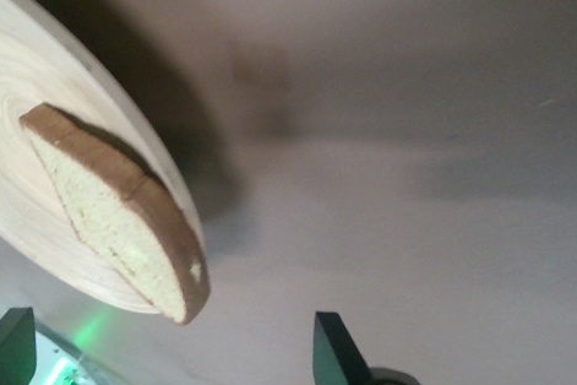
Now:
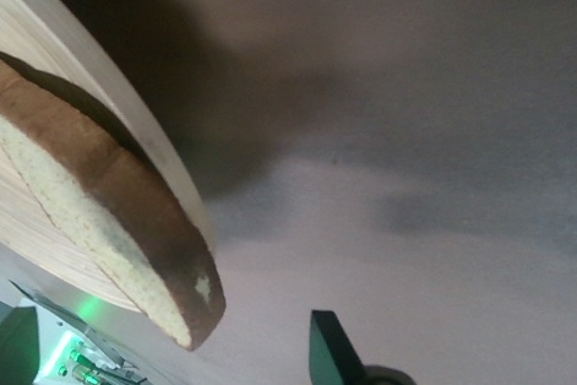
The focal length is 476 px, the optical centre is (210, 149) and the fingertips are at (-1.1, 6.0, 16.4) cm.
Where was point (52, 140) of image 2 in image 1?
[101, 169]
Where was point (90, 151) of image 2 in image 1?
[127, 177]
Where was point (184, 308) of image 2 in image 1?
[183, 283]
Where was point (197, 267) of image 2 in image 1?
[193, 256]
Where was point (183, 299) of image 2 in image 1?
[182, 277]
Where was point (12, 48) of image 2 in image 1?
[70, 106]
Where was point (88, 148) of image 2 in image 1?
[126, 176]
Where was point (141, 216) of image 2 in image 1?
[159, 219]
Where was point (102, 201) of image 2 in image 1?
[134, 209]
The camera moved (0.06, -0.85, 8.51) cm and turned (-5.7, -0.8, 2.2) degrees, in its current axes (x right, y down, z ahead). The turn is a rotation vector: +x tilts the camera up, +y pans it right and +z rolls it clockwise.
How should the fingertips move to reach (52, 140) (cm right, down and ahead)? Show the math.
In image 1: (101, 169)
Lens distortion: small
Corrected for the turn = (101, 169) rotated by (5.7, 0.8, -2.2) degrees = (108, 126)
Shift in x = 108 - 52 = 56 px
Pixels from centre = 108 - 210 = -102 px
Depth = (focal length * move right - pixels from centre * move ahead) / shift = (476 * 0.06 - (-102) * 8.51) / 56 = (28.56 - (-868.02)) / 56 = 896.58 / 56 = 16.0 cm
Right of the camera = (x - centre x) * depth / focal length = (52 - 210) * 16.0 / 476 = -5.3 cm
Down from the camera = (y - centre y) * depth / focal length = (140 - 149) * 16.0 / 476 = -0.3 cm
Offset = (right, down, depth) - fingertips = (-5.3, -0.3, 16.0) - (-1.1, 6.0, 16.4) = (-4.2, -6.3, -0.4) cm
Would closing now pinch that exact spot? no
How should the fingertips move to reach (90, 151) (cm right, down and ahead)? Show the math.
In image 1: (127, 177)
Lens distortion: small
Corrected for the turn = (127, 177) rotated by (5.7, 0.8, -2.2) degrees = (134, 133)
Shift in x = 134 - 90 = 44 px
Pixels from centre = 134 - 210 = -76 px
Depth = (focal length * move right - pixels from centre * move ahead) / shift = (476 * 0.06 - (-76) * 8.51) / 44 = (28.56 - (-646.76)) / 44 = 675.32 / 44 = 15.3 cm
Right of the camera = (x - centre x) * depth / focal length = (90 - 210) * 15.3 / 476 = -3.9 cm
Down from the camera = (y - centre y) * depth / focal length = (151 - 149) * 15.3 / 476 = 0.1 cm
Offset = (right, down, depth) - fingertips = (-3.9, 0.1, 15.3) - (-1.1, 6.0, 16.4) = (-2.8, -5.9, -1.1) cm
Would closing now pinch that exact spot? no
